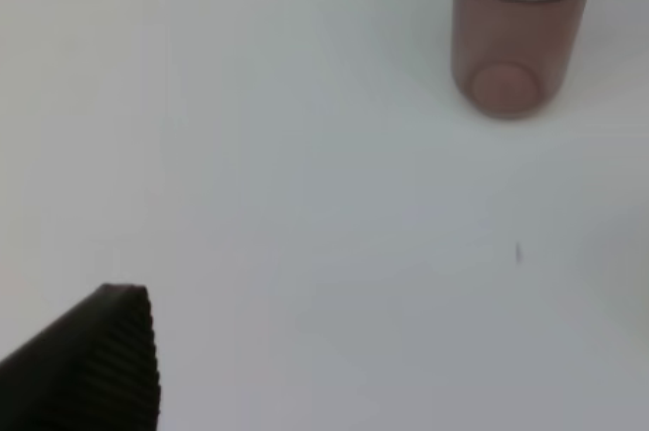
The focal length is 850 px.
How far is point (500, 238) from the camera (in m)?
0.424
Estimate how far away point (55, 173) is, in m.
0.443
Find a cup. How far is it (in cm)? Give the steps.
Position in the image: (519, 16)
Opposite edges: (453, 5), (578, 25)
Apparent span = sqrt((578 - 453)^2 + (25 - 5)^2) = 127 px
Real span: about 6.2 cm
Distance from the camera = focal length * real span / apparent span = 850 * 6.2 / 127 = 41.5 cm
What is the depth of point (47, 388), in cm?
8.9
